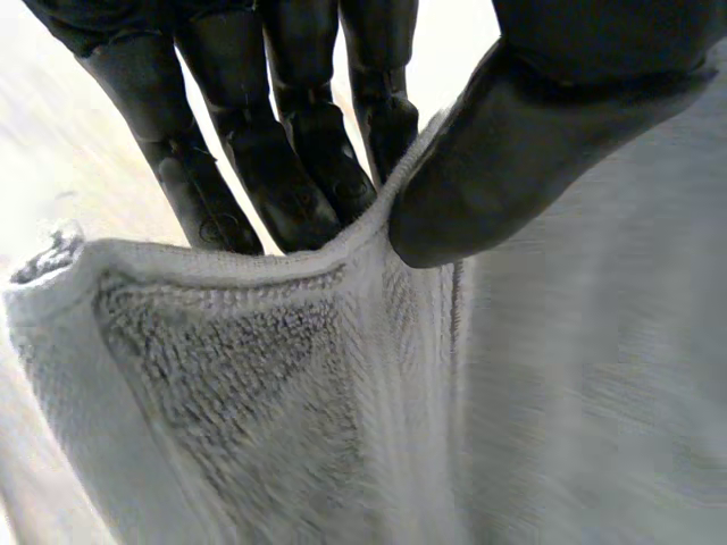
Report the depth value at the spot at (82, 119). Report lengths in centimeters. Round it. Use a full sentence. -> The spot at (82, 119) sits 56 cm from the camera.
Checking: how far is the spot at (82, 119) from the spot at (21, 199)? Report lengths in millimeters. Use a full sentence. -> Between the spot at (82, 119) and the spot at (21, 199), the distance is 124 mm.
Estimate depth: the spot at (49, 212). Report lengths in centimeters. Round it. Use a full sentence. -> Seen from the camera, the spot at (49, 212) lies at a depth of 54 cm.
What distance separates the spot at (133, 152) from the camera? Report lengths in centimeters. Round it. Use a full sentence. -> In camera coordinates, the spot at (133, 152) has a depth of 56 cm.
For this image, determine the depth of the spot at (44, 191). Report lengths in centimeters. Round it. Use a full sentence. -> The z-distance from the camera to the spot at (44, 191) is 54 cm.
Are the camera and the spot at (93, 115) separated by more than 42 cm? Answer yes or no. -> yes
